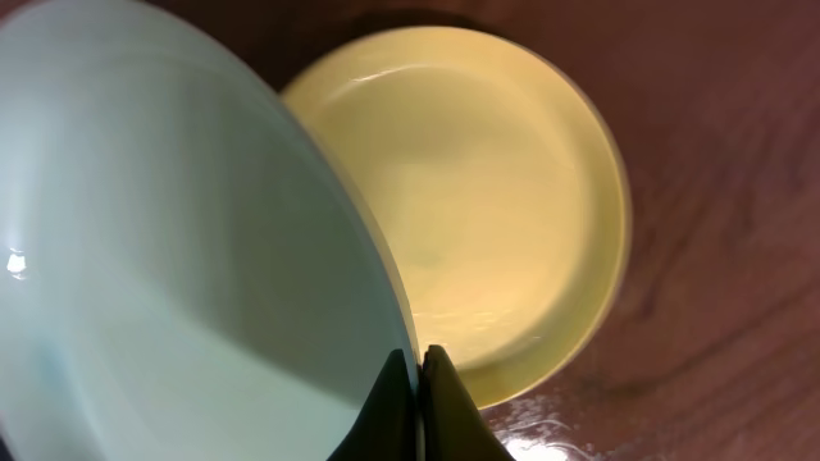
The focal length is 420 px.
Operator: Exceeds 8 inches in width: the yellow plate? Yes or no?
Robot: No
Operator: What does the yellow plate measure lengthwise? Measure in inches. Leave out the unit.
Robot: 7.0
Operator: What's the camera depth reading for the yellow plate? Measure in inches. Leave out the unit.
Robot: 8.6
